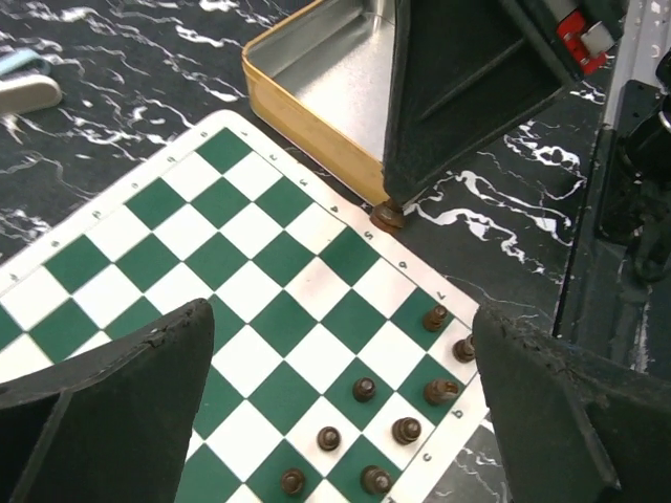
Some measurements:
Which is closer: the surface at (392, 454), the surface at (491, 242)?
The surface at (392, 454)
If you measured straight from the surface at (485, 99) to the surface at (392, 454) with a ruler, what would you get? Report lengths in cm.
23.5 centimetres
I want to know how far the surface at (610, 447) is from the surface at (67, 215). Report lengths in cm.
39.7 centimetres
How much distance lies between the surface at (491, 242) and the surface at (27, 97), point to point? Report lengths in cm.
41.6 centimetres
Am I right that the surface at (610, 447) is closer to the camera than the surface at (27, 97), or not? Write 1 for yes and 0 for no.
1
